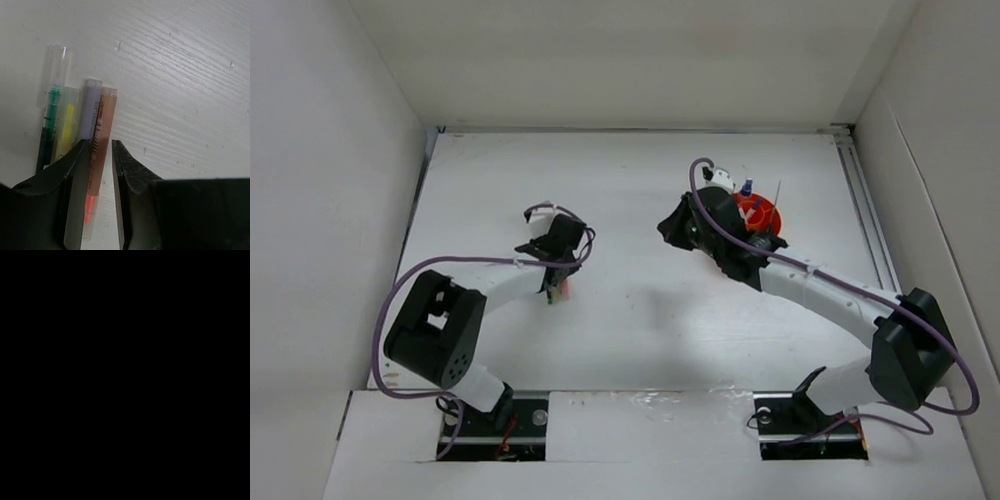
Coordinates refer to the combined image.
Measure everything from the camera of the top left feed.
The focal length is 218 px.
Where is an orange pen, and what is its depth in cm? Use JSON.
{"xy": [104, 117], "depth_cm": 15.6}
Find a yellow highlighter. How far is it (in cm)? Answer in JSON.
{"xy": [65, 125], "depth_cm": 15.3}
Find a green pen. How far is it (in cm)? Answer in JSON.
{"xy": [47, 134], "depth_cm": 15.2}
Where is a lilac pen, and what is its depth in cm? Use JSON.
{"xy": [89, 114], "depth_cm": 15.5}
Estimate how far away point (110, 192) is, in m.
0.173
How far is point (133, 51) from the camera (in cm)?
15.6
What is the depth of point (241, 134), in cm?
17.7
